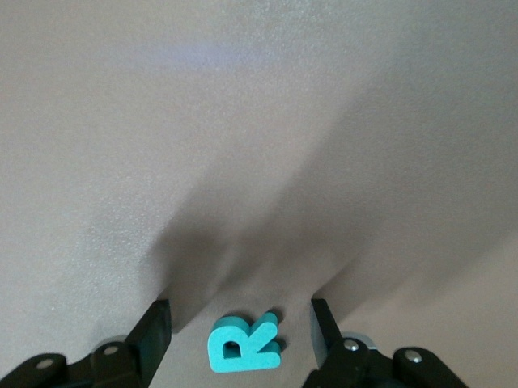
The separation between the fingertips and the small blue foam letter @ (239, 347) measures 0.7 in.
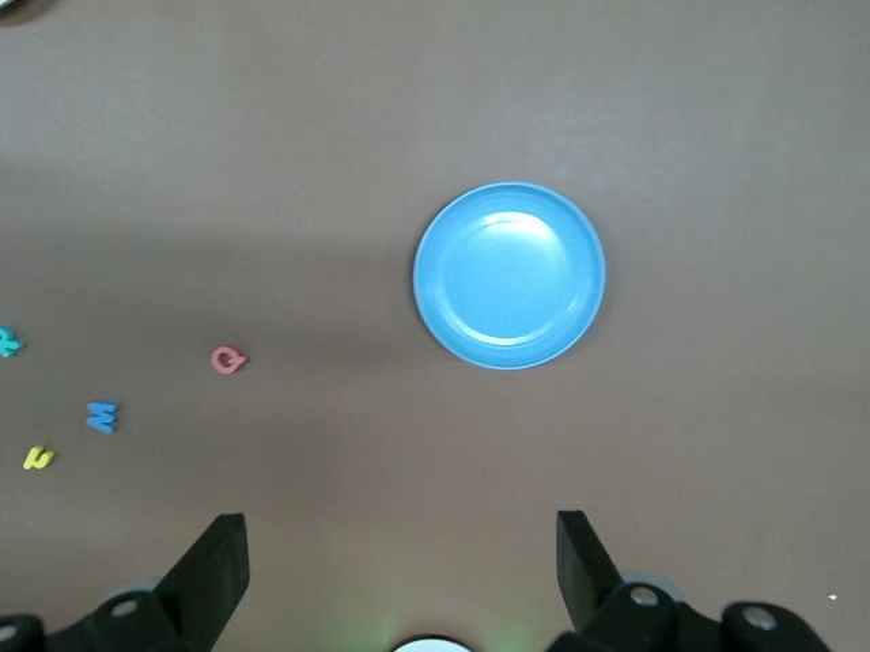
The separation between the fingertips and the blue plate @ (509, 264) measures 16.9 in.
